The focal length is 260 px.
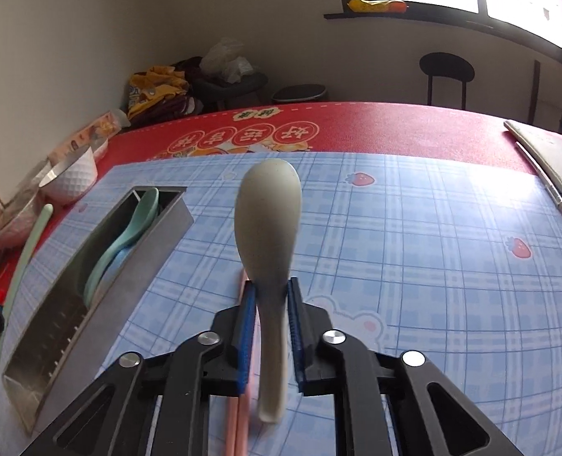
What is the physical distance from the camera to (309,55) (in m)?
0.96

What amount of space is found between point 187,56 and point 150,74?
1.317 ft

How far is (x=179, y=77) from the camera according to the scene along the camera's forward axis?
851 mm

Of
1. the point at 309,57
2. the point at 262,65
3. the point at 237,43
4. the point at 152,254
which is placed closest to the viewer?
the point at 152,254

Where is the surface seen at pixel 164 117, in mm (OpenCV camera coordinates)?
(-390, -377, 748)

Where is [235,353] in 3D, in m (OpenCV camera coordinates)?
(-0.014, 0.038, 0.071)

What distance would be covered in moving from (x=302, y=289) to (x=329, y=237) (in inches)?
2.14

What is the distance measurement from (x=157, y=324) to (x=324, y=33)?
1.19m

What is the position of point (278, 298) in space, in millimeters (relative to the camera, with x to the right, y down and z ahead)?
(-1, 30, 109)

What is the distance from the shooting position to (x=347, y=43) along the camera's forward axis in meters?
0.87

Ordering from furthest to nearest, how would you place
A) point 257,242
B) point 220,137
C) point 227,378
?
point 220,137 > point 257,242 > point 227,378

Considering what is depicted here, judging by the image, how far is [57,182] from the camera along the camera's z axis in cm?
34.5

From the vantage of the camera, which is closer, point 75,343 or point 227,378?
point 227,378

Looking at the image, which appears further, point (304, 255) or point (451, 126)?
point (451, 126)

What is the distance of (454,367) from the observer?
116mm

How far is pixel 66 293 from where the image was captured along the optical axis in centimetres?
19.1

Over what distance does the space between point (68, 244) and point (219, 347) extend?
1.246ft

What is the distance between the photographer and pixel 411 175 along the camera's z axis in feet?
0.83

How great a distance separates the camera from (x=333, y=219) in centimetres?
22.9

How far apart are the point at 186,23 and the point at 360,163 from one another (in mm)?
1318

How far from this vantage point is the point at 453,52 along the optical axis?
719 mm

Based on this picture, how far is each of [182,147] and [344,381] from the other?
46.4cm

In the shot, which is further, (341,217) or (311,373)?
(341,217)
